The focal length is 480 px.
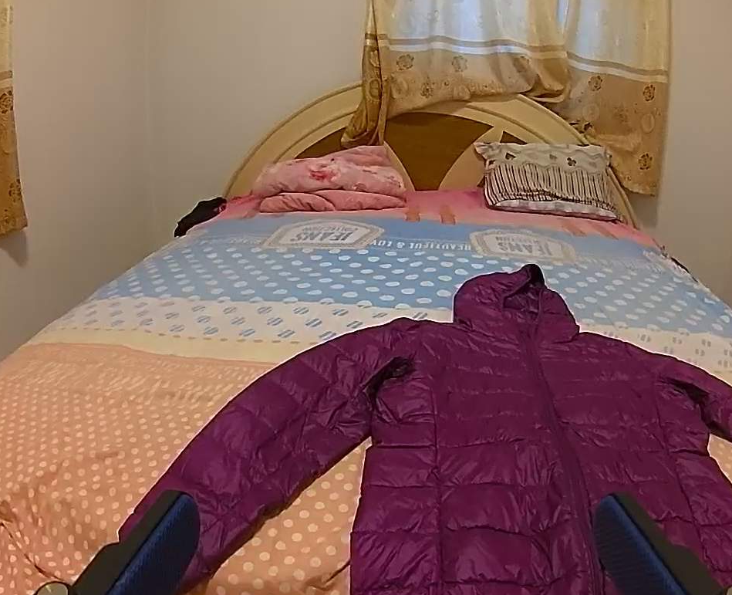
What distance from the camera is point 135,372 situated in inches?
25.96

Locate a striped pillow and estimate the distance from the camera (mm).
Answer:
[553,181], 1740 mm

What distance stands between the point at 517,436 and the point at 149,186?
2330mm

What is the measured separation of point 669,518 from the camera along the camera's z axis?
346mm

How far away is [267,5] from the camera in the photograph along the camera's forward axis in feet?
6.175

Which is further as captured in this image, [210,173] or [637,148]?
[210,173]

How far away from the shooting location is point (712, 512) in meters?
0.352

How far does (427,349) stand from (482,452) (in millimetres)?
205

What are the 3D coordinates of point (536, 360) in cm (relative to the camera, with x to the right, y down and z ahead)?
(25.1, 9.0, 66.5)

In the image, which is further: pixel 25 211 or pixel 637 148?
pixel 637 148

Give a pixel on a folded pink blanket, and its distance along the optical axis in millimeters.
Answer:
(327, 178), 1663 millimeters

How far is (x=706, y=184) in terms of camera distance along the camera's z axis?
69.90 inches

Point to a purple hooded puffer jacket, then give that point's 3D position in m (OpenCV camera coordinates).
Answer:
[515, 463], at (0.151, 0.166, 0.442)

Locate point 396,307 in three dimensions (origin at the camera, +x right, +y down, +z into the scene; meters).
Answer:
(0.055, 0.018, 0.873)

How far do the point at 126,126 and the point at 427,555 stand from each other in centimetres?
231.9

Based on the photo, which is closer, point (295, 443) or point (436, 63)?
point (295, 443)

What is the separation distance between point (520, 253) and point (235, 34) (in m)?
1.704

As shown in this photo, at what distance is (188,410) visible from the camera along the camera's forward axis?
57.4cm

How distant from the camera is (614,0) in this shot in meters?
1.587

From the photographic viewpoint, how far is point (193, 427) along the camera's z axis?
1.771 ft

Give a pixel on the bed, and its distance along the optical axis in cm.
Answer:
[98,442], 50.3 cm
